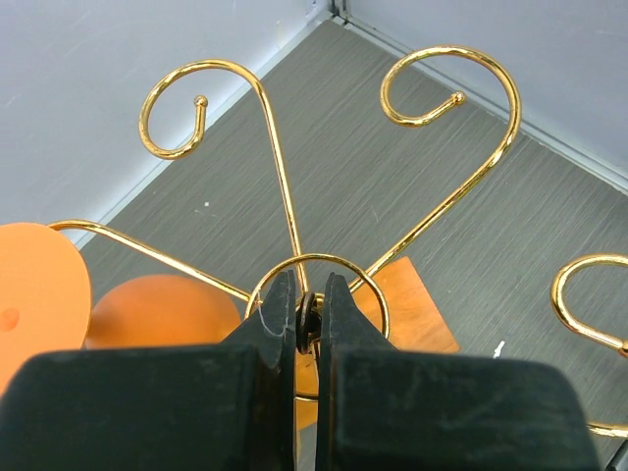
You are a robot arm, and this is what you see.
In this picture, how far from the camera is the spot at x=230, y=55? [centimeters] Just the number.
62.7

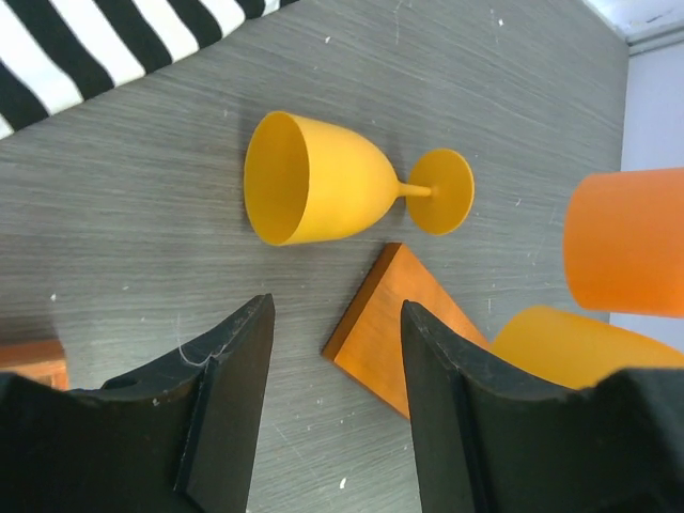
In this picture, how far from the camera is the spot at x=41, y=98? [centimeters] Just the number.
21.5

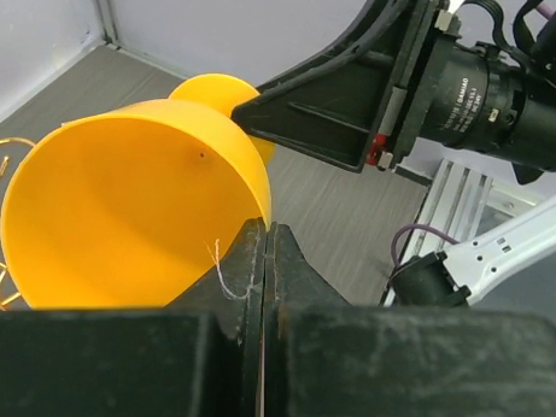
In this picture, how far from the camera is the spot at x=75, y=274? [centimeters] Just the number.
17.0

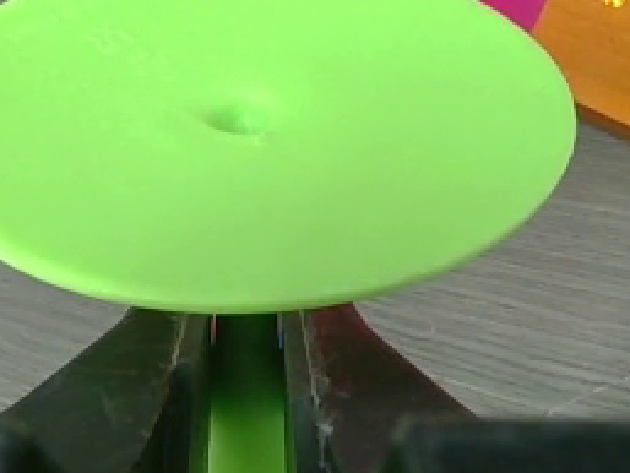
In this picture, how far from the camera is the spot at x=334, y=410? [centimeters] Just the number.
8.5

